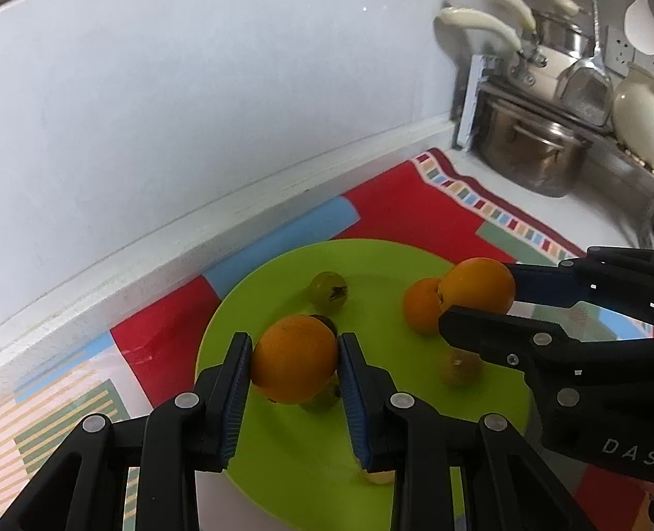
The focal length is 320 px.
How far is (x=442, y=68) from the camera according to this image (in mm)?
368

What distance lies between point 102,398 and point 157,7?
25.7 centimetres

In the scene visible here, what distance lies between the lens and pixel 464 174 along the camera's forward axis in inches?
16.14

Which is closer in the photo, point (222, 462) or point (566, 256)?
point (222, 462)

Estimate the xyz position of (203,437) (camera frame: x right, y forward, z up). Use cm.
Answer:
(-3.0, 6.7, -4.4)

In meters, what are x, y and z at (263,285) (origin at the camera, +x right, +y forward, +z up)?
(-0.047, 0.229, -0.015)

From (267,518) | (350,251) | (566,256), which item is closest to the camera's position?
(267,518)

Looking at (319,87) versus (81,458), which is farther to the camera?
(319,87)

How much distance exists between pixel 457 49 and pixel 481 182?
211mm

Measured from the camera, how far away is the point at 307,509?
4.95 inches

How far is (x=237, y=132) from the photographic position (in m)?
0.213

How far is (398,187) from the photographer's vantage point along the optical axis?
346mm

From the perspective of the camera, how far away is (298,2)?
17.8 centimetres

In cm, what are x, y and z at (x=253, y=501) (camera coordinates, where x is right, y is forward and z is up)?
(-3.3, 12.4, -12.0)

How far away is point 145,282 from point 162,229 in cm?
4.1

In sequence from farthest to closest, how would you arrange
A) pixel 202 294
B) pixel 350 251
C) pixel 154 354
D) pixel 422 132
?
pixel 422 132
pixel 350 251
pixel 202 294
pixel 154 354

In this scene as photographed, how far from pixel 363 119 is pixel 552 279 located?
0.256 meters

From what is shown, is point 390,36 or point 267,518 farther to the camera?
point 390,36

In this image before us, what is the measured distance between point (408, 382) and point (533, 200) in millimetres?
354

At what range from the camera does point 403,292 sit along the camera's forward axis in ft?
0.797

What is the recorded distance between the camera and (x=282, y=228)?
275 mm

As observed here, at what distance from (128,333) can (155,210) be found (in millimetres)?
93

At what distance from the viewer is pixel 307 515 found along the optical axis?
0.123 meters
